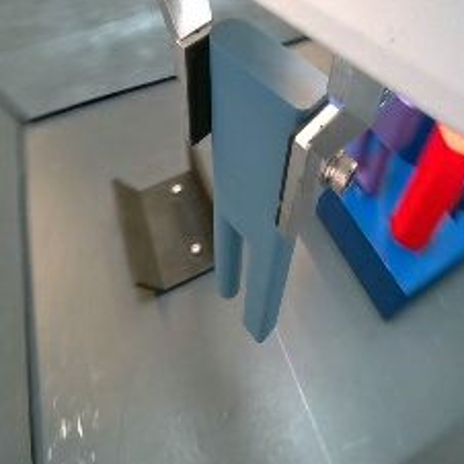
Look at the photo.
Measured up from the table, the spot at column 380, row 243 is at 5.0 cm.
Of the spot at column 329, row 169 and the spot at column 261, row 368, the spot at column 329, row 169 is higher.
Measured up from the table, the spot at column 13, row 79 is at 3.9 cm.
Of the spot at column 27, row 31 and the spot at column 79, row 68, the spot at column 79, row 68 is lower.
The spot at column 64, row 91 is 1.8 cm above the table.
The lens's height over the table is 32.9 cm.
